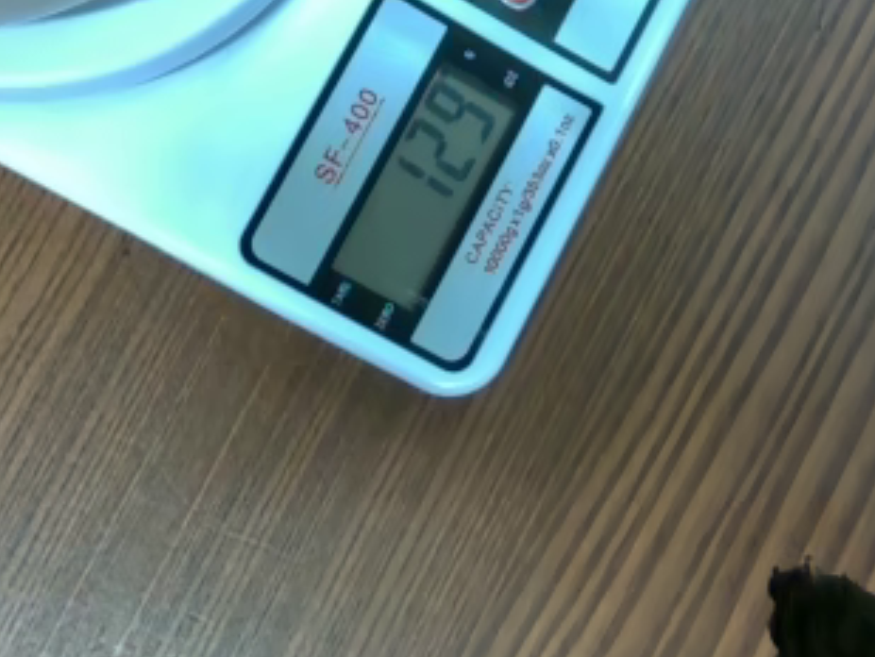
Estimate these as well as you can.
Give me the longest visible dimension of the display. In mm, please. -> It comes to about 52 mm.
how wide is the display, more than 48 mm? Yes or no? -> no
